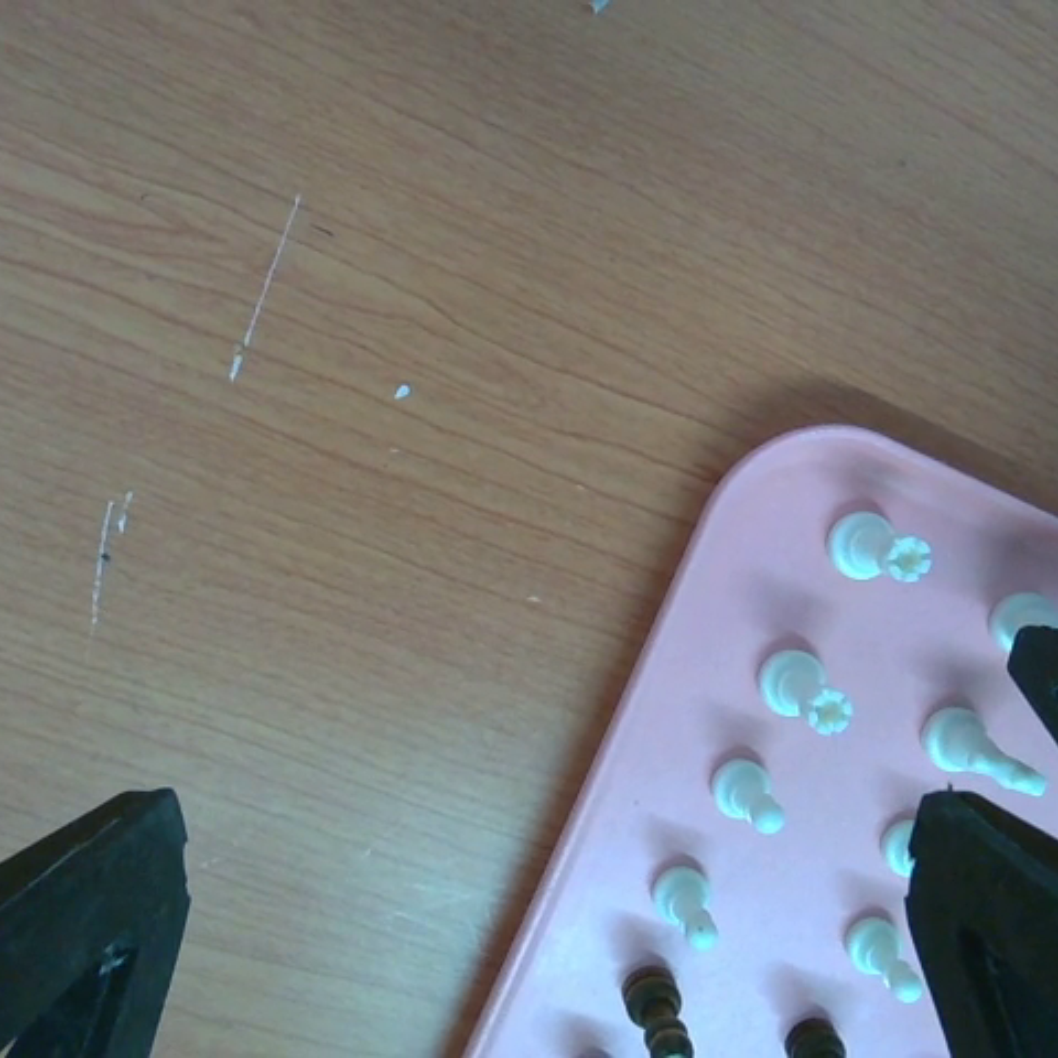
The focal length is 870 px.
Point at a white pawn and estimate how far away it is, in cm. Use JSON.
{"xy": [959, 743], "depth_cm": 23.0}
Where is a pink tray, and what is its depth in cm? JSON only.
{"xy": [759, 589], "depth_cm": 22.9}
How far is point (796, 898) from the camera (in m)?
0.242
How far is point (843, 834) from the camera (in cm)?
24.1
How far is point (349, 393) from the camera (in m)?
0.213
